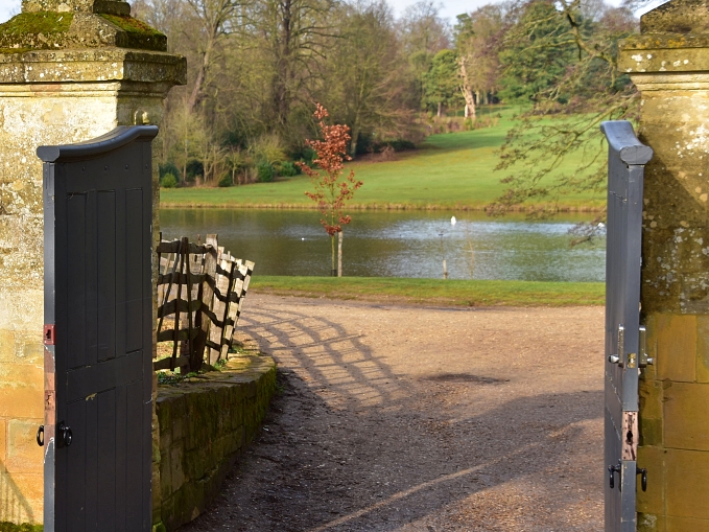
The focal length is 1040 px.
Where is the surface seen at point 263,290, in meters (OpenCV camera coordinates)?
(-1.57, 0.41, 17.90)

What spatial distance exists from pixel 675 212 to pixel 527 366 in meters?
7.59

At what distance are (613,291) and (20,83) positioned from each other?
3.03 meters

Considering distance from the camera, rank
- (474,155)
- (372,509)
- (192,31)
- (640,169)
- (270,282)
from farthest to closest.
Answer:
(474,155), (192,31), (270,282), (372,509), (640,169)

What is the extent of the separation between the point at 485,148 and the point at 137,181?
202ft

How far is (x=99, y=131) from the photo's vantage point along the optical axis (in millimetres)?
5096

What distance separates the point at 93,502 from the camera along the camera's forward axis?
4.83 m

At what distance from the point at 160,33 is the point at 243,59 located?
4483cm

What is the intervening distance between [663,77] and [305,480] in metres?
4.40

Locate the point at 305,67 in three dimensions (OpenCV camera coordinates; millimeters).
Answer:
(-2462, -9951, 51774)

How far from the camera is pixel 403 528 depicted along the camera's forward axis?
6776 mm

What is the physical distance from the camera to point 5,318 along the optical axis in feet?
17.5

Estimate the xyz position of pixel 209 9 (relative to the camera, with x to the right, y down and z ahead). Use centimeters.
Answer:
(-667, -1177, 4725)

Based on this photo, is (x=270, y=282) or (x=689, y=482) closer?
(x=689, y=482)

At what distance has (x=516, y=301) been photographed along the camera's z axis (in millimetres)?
16970

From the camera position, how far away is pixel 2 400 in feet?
17.7

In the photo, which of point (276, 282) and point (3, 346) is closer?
point (3, 346)

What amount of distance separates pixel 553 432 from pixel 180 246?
3666 mm

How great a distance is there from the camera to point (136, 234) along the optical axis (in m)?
5.10

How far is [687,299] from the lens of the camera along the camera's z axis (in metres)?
4.68

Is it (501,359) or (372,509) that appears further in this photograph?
(501,359)

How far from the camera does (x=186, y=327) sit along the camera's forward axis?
861 cm

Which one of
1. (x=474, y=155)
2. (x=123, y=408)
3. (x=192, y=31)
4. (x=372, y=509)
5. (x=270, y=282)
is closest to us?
(x=123, y=408)
